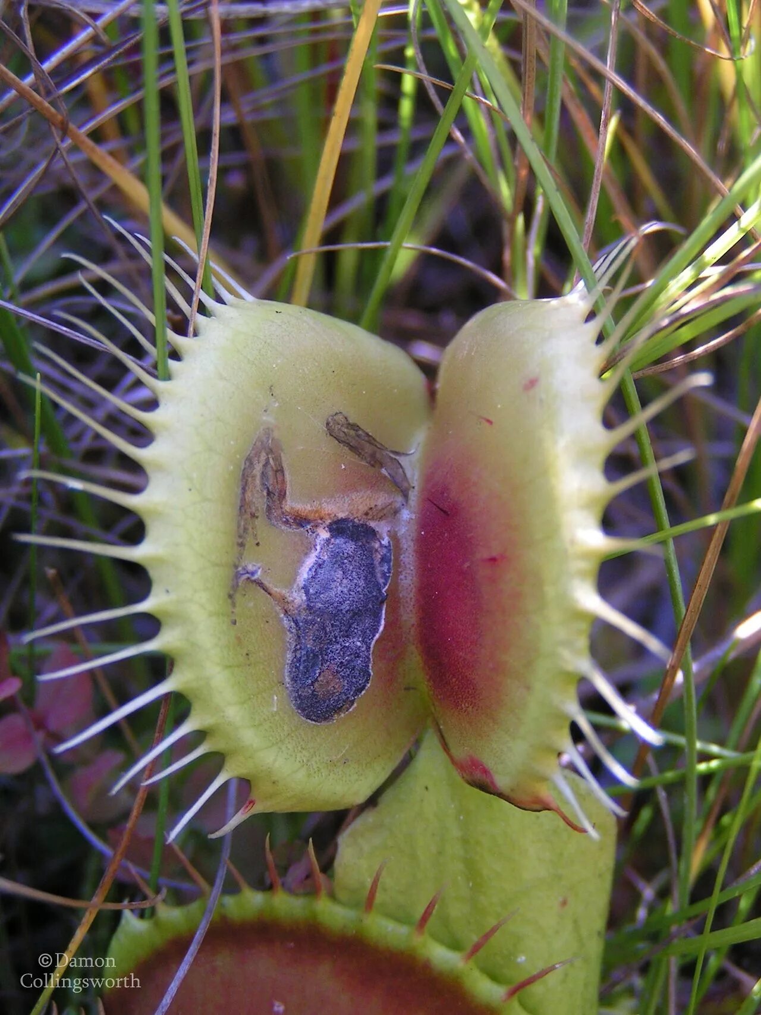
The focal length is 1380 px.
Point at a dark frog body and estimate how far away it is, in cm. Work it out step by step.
Location: (324, 575)
Edge pixels: (331, 416), (334, 717)
Size in pixels = sqrt((334 - 331)^2 + (717 - 416)^2) = 301 px
Actual size ≈ 1.8 cm
Depth = focal length * actual size / size in pixels = 1380 * 1.8 / 301 = 8.3 cm
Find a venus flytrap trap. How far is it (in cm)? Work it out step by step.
Location: (373, 547)
Edge pixels: (38, 476), (667, 649)
Size in pixels = sqrt((667 - 38)^2 + (649 - 476)^2) = 652 px
Actual size ≈ 3.8 cm
Depth = focal length * actual size / size in pixels = 1380 * 3.8 / 652 = 8.0 cm
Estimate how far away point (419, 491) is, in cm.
8.7
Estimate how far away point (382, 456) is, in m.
0.087
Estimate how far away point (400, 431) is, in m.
0.088
